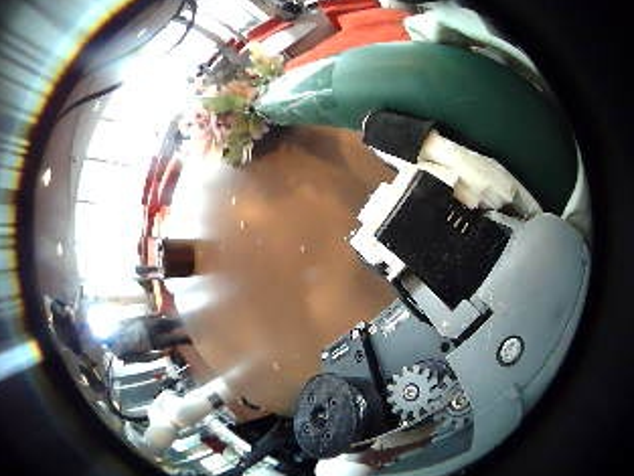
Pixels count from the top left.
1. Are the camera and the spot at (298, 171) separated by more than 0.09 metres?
yep
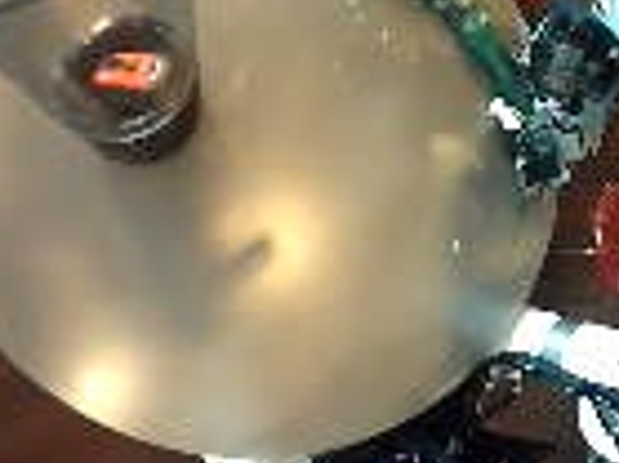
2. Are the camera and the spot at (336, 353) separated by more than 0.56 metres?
nope
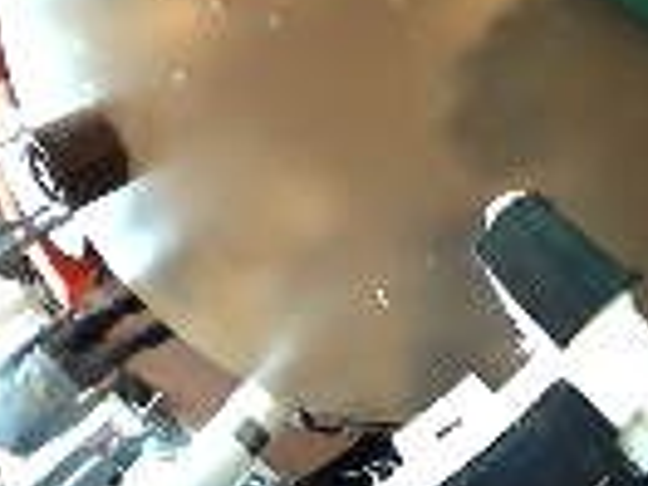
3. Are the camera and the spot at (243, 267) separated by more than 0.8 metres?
nope
